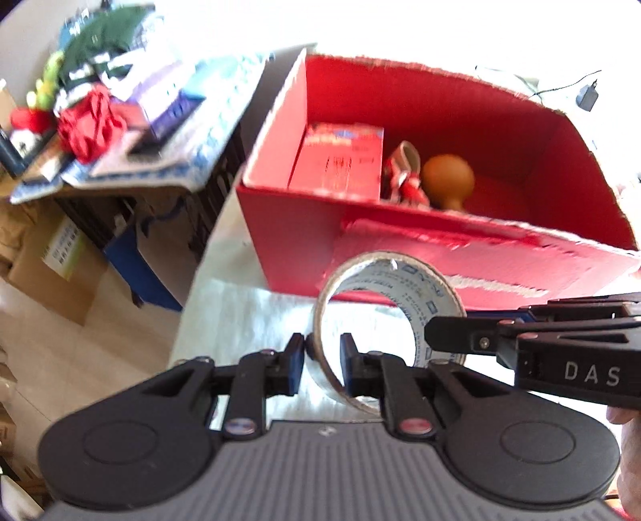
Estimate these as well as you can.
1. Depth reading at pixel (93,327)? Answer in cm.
Roughly 97.8 cm.
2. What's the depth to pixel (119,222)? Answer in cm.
73.8 cm from the camera.
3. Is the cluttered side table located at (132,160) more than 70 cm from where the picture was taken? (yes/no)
No
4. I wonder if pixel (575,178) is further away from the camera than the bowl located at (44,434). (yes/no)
I can't see the bowl here.
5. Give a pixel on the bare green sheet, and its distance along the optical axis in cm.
I'd need a view that shows the bare green sheet, and this one doesn't.
